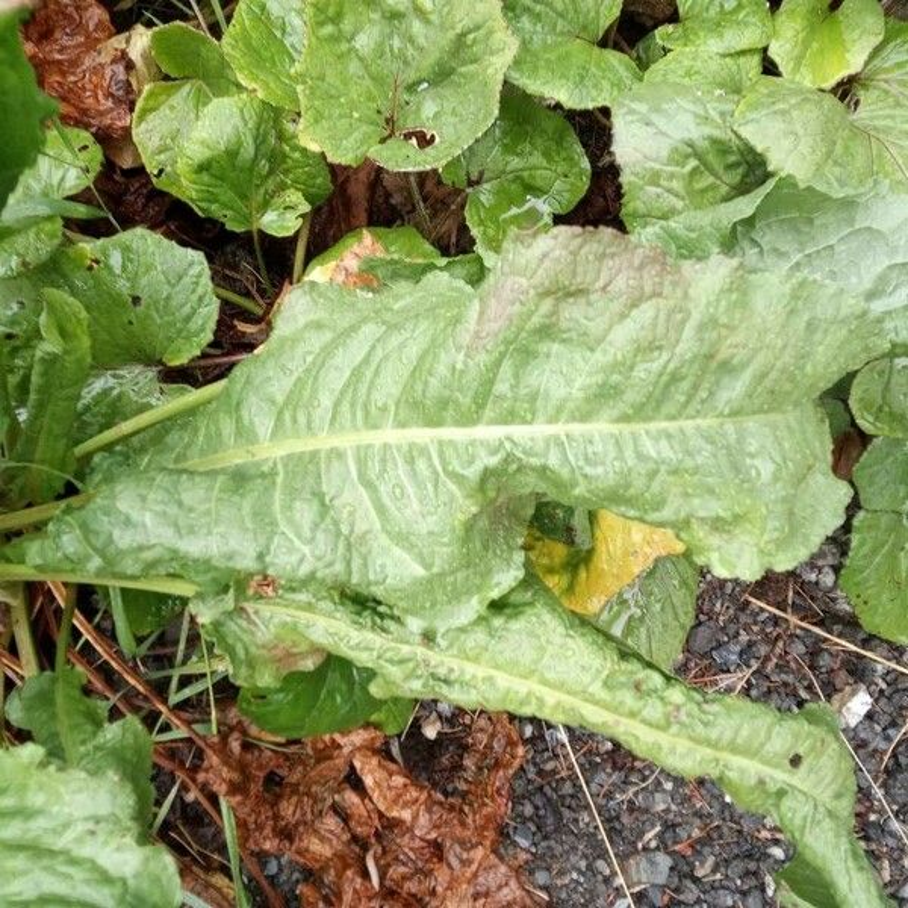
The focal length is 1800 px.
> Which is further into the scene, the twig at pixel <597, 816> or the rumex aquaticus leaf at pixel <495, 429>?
twig
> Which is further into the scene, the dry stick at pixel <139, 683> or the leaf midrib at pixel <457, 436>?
dry stick
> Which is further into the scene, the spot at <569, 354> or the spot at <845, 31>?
spot at <845, 31>
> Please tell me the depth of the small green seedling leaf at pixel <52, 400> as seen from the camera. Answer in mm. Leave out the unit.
651
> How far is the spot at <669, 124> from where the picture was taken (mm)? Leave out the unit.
700
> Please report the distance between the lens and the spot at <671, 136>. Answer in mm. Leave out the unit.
700
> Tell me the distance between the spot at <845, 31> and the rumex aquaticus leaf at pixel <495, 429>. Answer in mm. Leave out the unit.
253
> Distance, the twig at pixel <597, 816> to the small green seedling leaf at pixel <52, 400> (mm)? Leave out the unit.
303
